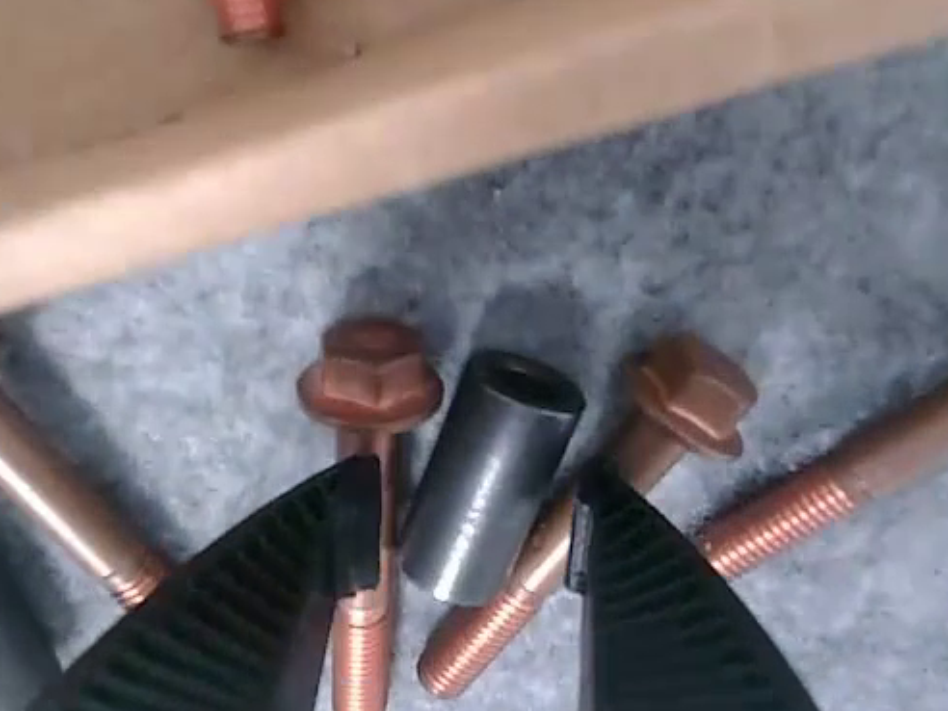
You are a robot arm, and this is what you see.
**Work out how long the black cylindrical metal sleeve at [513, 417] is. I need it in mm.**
Approximately 37 mm.

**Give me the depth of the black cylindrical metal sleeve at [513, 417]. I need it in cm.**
Approximately 11.7 cm.

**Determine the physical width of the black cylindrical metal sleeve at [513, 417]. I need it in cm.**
Approximately 1.7 cm.

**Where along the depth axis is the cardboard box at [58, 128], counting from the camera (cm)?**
Approximately 11.9 cm.

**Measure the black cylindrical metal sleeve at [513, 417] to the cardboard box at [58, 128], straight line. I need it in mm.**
Approximately 73 mm.

